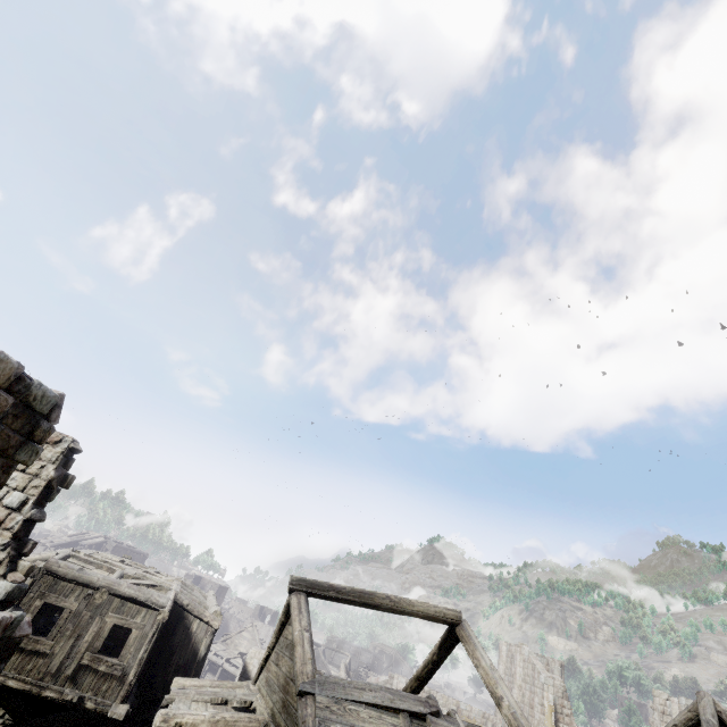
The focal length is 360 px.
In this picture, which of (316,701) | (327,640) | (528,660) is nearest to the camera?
(316,701)

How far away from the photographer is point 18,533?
900 cm

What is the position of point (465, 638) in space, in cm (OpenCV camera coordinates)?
(277, 750, 989)

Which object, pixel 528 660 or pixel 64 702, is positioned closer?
pixel 64 702

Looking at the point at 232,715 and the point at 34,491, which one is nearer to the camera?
the point at 232,715

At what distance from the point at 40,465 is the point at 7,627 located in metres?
3.75

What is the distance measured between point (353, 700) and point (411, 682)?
6.09 m

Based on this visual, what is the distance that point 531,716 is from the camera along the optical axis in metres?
28.7

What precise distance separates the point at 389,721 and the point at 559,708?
3160cm

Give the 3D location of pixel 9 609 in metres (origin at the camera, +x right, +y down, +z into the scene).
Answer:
(-7.99, 5.55, 8.20)

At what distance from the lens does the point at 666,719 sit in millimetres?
26812

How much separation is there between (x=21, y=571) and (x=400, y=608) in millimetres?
9556

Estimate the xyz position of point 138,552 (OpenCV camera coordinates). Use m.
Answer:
(-33.28, 27.92, 53.66)

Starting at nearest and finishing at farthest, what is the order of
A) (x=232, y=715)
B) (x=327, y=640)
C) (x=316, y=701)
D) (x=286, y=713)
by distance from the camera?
(x=316, y=701) → (x=286, y=713) → (x=232, y=715) → (x=327, y=640)

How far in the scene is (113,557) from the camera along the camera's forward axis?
18797mm

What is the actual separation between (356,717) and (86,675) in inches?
445

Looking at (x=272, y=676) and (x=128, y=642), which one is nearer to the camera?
(x=272, y=676)

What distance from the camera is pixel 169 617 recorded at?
50.2 ft

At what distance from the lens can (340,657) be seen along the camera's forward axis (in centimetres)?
6769

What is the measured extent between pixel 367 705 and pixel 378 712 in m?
0.23

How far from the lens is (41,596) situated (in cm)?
1238

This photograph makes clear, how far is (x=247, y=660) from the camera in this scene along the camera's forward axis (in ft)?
71.1

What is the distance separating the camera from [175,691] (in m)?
9.73
